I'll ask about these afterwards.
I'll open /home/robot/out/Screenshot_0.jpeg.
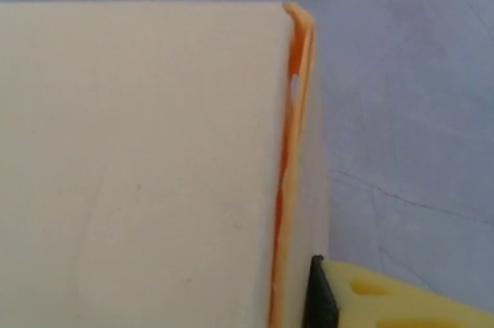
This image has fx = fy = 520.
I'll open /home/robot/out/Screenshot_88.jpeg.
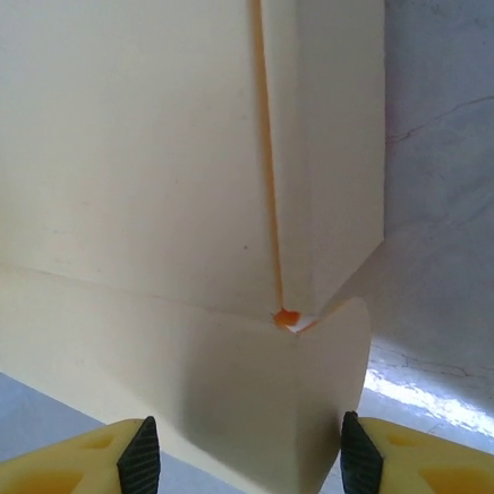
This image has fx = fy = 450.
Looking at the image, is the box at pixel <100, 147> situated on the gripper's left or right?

left

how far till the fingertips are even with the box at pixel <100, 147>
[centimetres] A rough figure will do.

2

